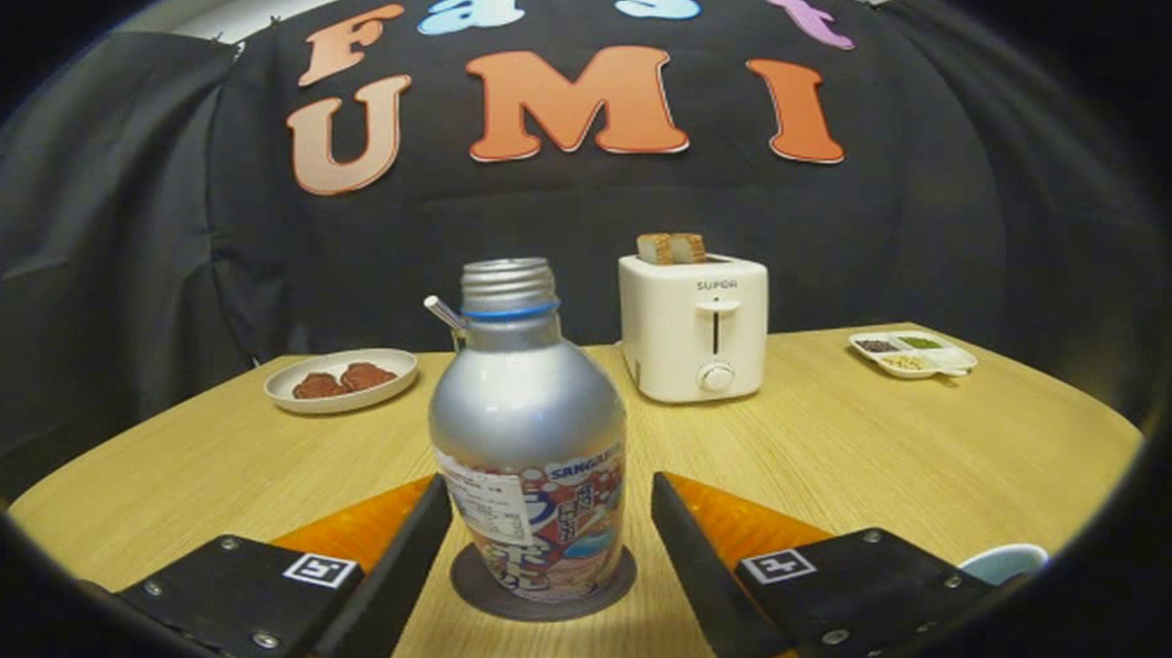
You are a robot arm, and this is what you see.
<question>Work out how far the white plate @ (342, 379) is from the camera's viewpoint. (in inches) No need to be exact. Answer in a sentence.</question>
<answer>The white plate @ (342, 379) lies at roughly 21 inches from the camera.</answer>
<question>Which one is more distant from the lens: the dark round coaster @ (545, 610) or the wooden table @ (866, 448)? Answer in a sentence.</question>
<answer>Of the two, the dark round coaster @ (545, 610) and the wooden table @ (866, 448), the farther is the wooden table.</answer>
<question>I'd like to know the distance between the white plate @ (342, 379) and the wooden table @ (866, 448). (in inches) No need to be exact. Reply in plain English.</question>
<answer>Straight-line distance, the white plate @ (342, 379) to the wooden table @ (866, 448): 24 inches.</answer>
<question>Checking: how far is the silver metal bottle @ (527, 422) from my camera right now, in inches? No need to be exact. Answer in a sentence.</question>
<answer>In this image, the depth of the silver metal bottle @ (527, 422) is roughly 5 inches.</answer>
